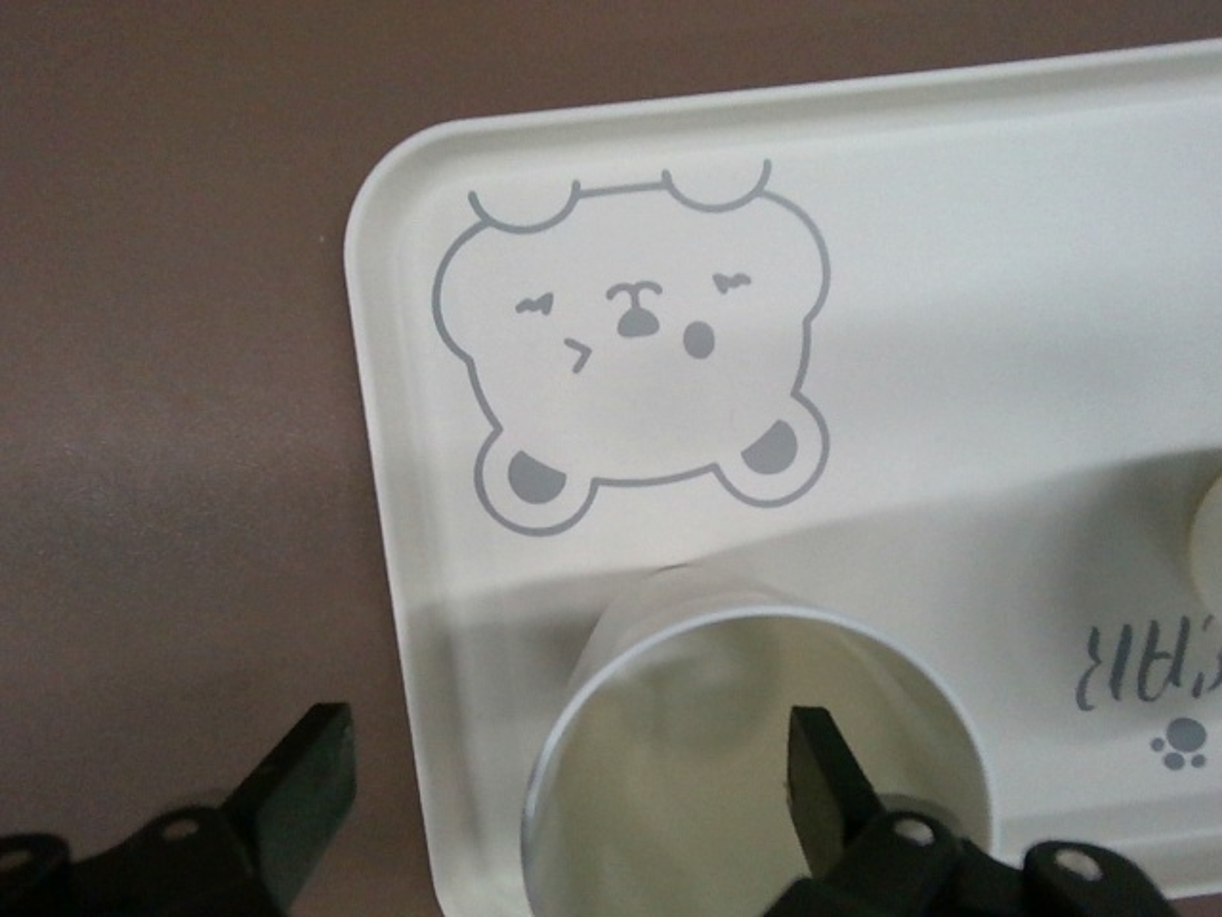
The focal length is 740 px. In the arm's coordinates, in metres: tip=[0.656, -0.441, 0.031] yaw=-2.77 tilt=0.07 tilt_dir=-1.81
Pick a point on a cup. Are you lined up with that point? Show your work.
Cup: pixel (655, 812)
Going straight down, the gripper lands at: (570, 746)
Error right in the picture: about 0.020 m
Error up in the picture: about -0.026 m
Picture right, in the arm's axes = (cos(yaw), sin(yaw)) = (cos(-2.77), sin(-2.77)) = (-0.932, -0.363)
Picture up, in the arm's axes = (-sin(yaw), cos(yaw)) = (0.363, -0.932)
Move = error right * picture right + error up * picture up = 0.020 * (-0.932, -0.363) + (-0.026) * (0.363, -0.932) = (-0.028, 0.017) m
Goal = tip + move = (0.656, -0.441) + (-0.028, 0.017) = (0.628, -0.424) m
Distance to move = sqrt((-0.028)^2 + 0.017^2) = 0.033 m
Lined up (within 0.02 m)? 0.033 >= 0.02, so no
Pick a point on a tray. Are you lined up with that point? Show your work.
Tray: pixel (863, 344)
Going straight down, the gripper lands at: (570, 746)
Error right in the picture: about 0.079 m
Error up in the picture: about 0.092 m
Picture right, in the arm's axes = (cos(yaw), sin(yaw)) = (cos(-2.77), sin(-2.77)) = (-0.932, -0.363)
Picture up, in the arm's axes = (-sin(yaw), cos(yaw)) = (0.363, -0.932)
Move = error right * picture right + error up * picture up = 0.079 * (-0.932, -0.363) + 0.092 * (0.363, -0.932) = (-0.040, -0.114) m
Goal = tip + move = (0.656, -0.441) + (-0.040, -0.114) = (0.616, -0.555) m
Distance to move = sqrt((-0.040)^2 + (-0.114)^2) = 0.121 m
Lined up (within 0.02 m)? 0.121 >= 0.02, so no
